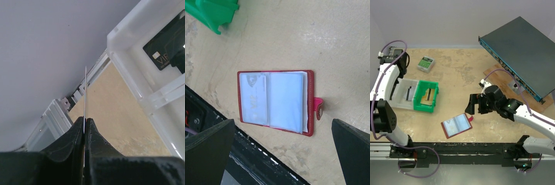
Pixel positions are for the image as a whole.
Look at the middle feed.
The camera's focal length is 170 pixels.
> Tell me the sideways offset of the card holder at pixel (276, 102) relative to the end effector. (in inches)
The off-center distance of the card holder at pixel (276, 102) from the gripper centerline is 0.5 in left.
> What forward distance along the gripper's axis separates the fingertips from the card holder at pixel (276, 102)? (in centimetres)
In the gripper's forward direction, the gap from the tips to the card holder at pixel (276, 102) measures 10.2 cm.
